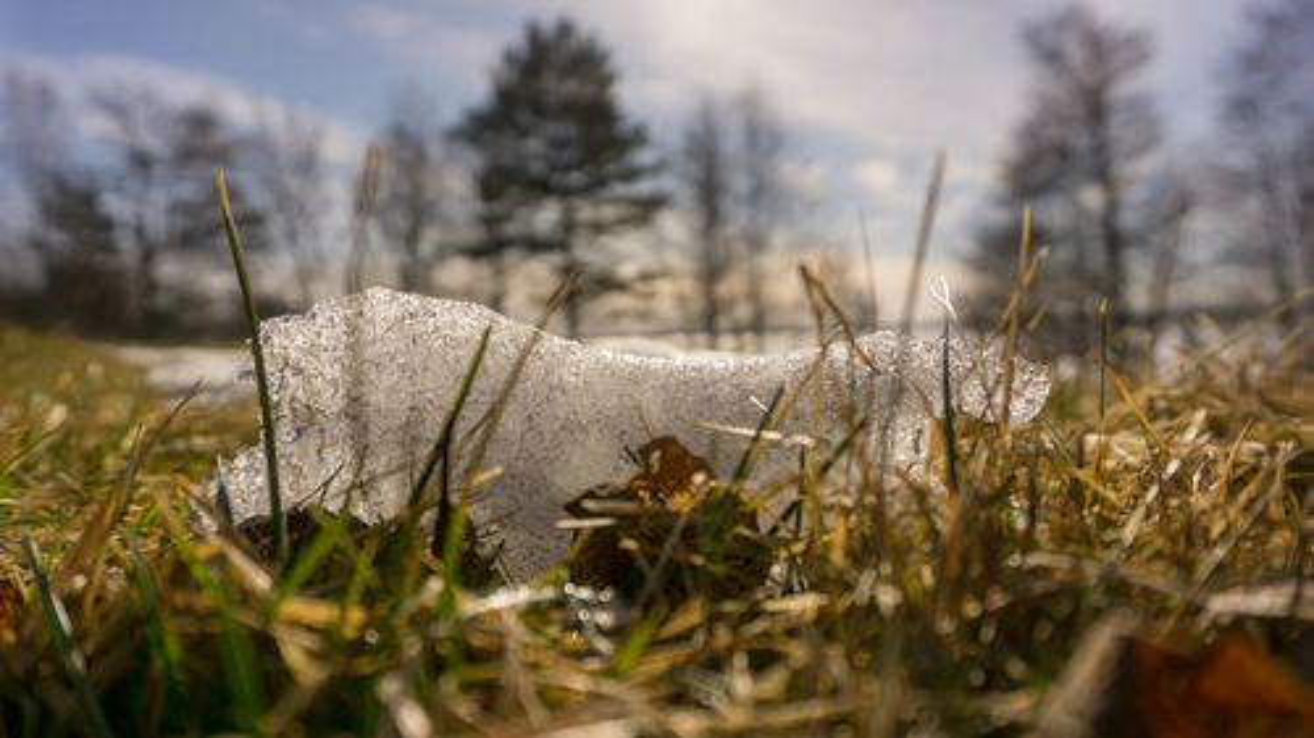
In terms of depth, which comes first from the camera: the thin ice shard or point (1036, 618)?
Point (1036, 618) is nearer the lens.
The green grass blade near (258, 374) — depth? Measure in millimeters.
Estimated at 246 mm.
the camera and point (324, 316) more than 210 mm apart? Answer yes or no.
yes
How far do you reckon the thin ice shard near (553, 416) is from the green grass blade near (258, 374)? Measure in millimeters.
roughly 71 mm
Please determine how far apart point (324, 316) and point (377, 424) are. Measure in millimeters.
Roughly 31 mm.
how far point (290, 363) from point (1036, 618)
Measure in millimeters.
About 187 mm.
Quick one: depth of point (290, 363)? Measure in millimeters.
Depth: 281 mm.
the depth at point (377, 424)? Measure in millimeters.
279 mm, roughly.
